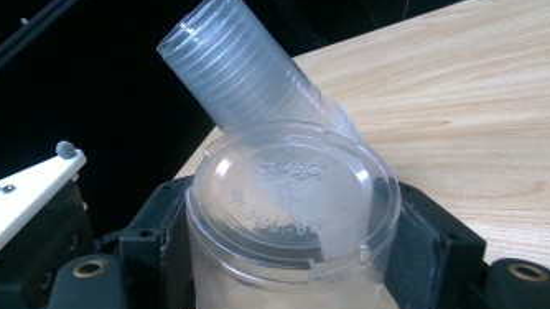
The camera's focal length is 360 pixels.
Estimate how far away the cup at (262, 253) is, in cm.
8.8
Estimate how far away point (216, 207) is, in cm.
9.0
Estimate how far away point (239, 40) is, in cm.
17.4
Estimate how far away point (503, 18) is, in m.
0.320
